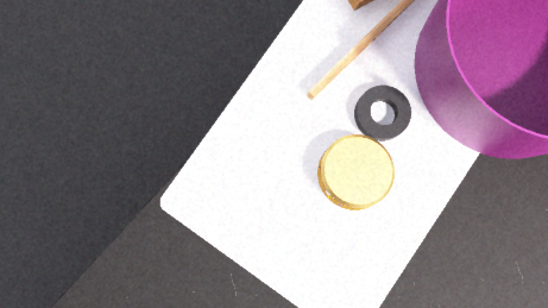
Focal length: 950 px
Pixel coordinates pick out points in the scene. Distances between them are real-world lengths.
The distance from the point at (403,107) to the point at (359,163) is 91 mm.
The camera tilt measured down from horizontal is 80 deg.
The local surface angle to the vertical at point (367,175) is 90 deg.
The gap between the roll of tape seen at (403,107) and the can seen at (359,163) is 6 mm.
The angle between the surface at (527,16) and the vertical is 90 deg.
